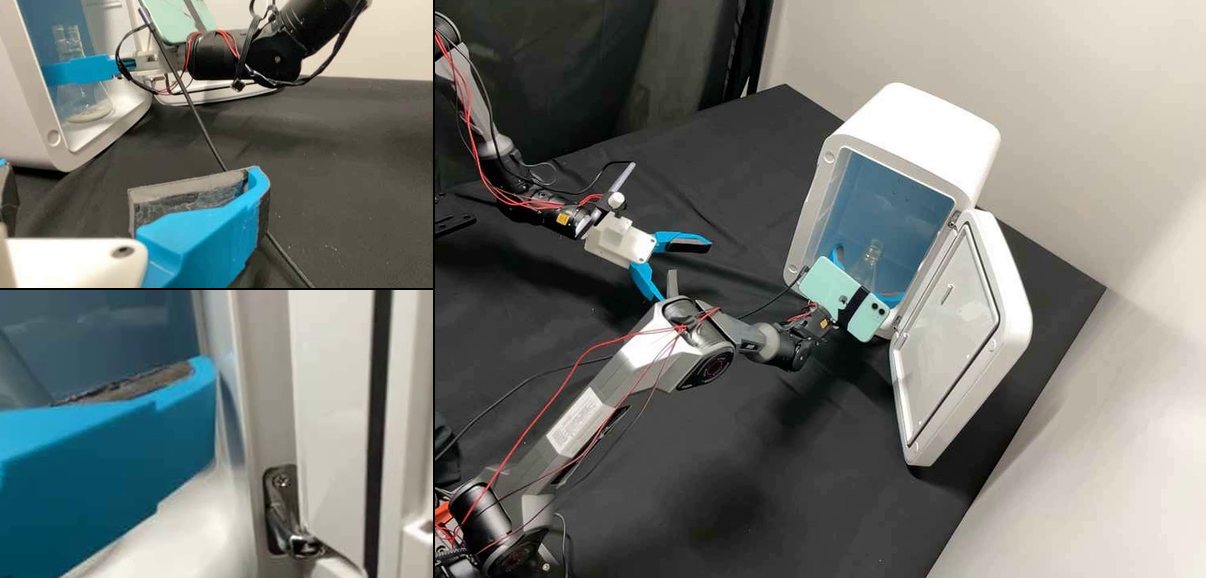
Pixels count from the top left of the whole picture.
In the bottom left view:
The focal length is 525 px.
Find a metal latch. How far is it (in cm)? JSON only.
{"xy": [289, 525], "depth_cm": 16.4}
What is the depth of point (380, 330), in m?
0.11
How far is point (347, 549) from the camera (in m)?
0.14
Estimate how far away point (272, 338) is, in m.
0.14
